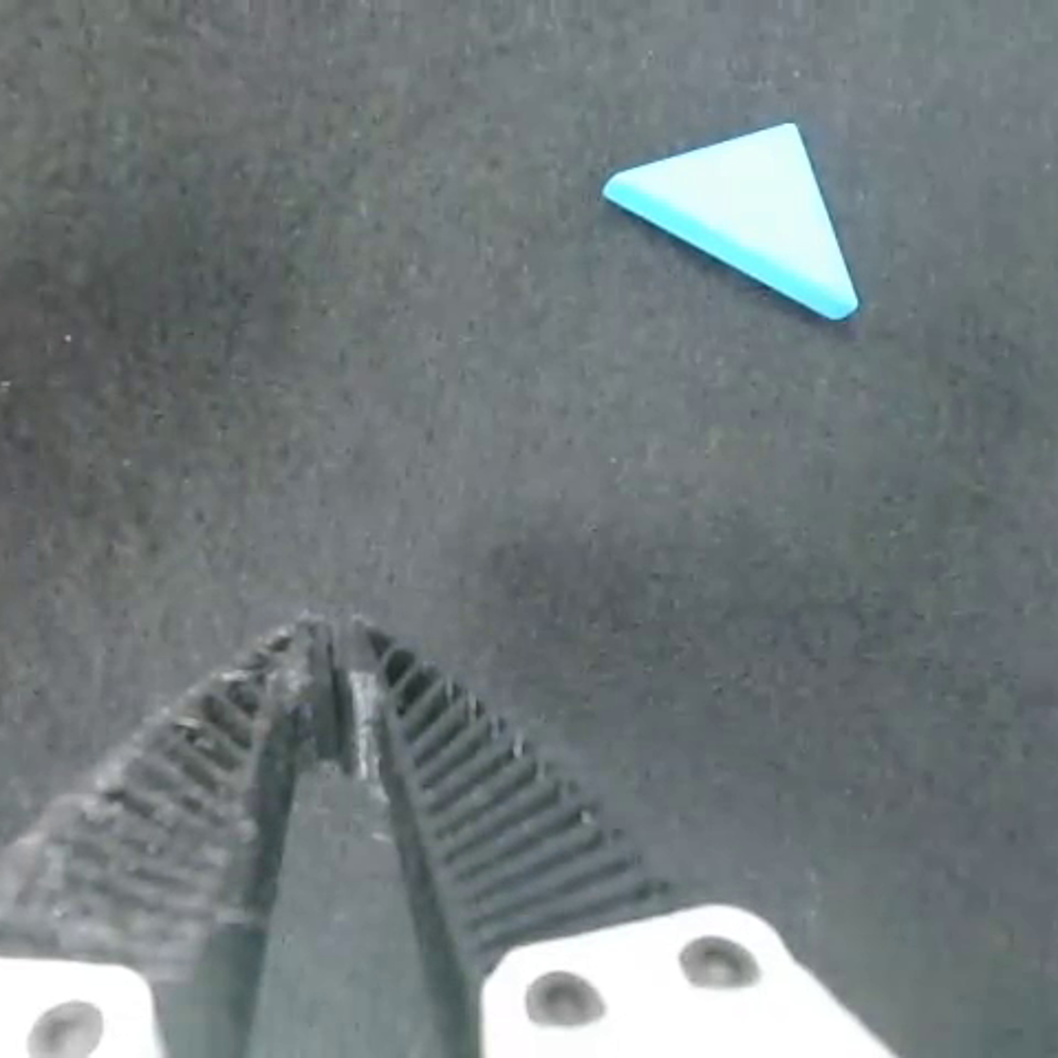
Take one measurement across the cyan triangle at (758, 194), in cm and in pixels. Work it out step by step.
Physical size ≈ 2.6 cm
Edges: (723, 261), (796, 126)
Apparent size = √((796 - 723)² + (261 - 126)²) = 153 px
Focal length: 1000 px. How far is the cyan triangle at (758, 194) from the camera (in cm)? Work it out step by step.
Depth = focal length × physical size / apparent size = 1000 × 2.6 / 153 = 17.0 cm
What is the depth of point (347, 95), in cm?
17.7
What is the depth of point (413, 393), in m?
0.175
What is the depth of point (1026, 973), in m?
0.180
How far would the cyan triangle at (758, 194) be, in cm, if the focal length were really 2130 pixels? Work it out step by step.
Depth = focal length × physical size / apparent size = 2130 × 2.6 / 153 = 36.2 cm
